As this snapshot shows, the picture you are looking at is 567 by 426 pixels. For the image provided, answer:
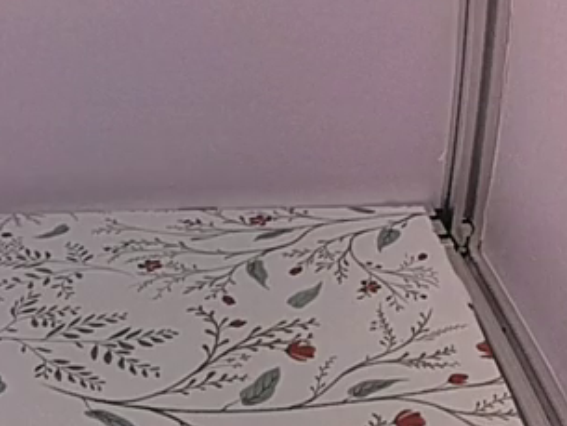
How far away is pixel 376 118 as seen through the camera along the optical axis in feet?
1.586

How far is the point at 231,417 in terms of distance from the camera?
0.960 ft

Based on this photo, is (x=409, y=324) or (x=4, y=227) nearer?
(x=409, y=324)

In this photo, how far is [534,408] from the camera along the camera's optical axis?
308mm

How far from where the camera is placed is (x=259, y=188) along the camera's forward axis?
1.649ft

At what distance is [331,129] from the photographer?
484 millimetres

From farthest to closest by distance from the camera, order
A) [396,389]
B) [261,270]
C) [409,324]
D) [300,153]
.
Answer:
[300,153], [261,270], [409,324], [396,389]

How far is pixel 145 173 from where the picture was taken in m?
0.490

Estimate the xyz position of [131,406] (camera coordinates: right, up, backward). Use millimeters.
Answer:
(-74, -96, -297)

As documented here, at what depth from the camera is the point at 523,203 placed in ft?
1.388

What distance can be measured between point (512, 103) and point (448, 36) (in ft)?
0.229

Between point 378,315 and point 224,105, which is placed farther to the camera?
point 224,105

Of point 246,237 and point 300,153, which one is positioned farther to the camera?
point 300,153

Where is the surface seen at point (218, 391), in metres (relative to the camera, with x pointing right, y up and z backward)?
(-0.032, -0.090, -0.309)

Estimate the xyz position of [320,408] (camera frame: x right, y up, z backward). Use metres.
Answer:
(0.019, -0.095, -0.300)

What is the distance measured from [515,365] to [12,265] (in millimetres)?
329

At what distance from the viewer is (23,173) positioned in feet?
1.577

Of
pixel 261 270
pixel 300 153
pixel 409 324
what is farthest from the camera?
pixel 300 153

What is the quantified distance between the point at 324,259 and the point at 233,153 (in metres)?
0.122

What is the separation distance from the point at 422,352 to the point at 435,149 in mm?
211

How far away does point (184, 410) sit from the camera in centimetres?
29.6

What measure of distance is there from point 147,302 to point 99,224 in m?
0.110

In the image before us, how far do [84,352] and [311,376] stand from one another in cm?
12.4
